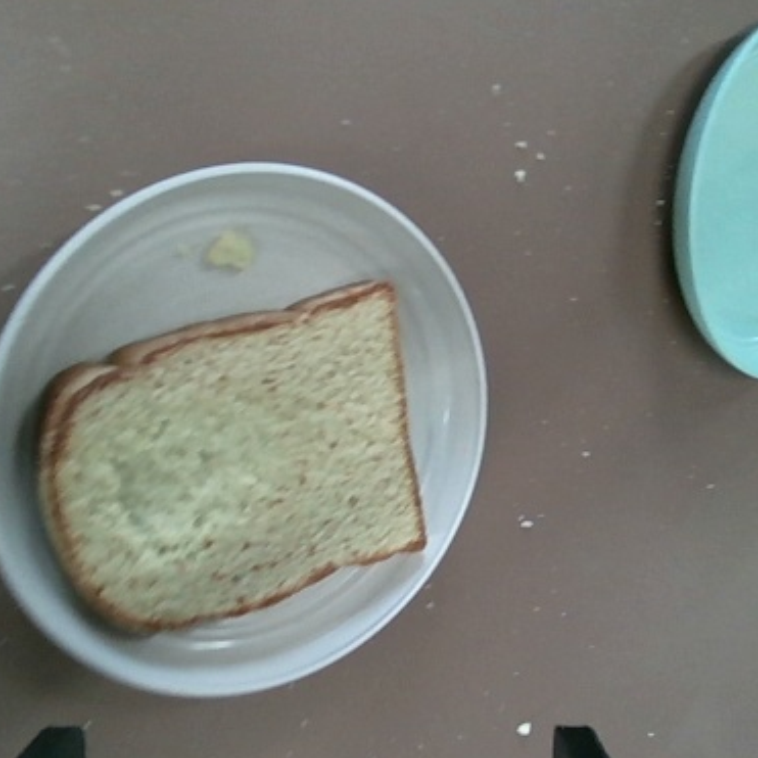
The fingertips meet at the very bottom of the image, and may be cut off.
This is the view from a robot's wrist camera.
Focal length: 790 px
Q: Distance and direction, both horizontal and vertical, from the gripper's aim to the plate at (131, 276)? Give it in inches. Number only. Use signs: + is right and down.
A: (-2.8, -4.3)
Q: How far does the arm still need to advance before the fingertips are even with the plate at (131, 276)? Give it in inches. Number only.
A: 4.5
